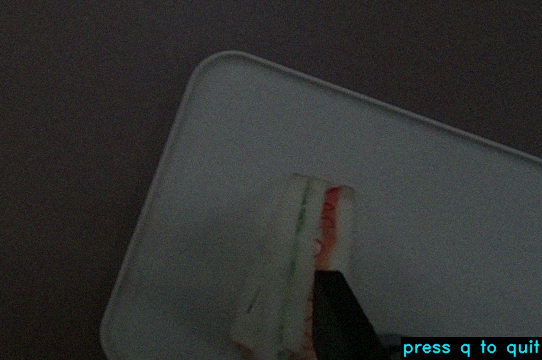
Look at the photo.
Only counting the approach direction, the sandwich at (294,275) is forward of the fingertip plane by 19 cm.
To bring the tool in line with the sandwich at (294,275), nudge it right.
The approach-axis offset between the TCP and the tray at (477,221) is 24 cm.
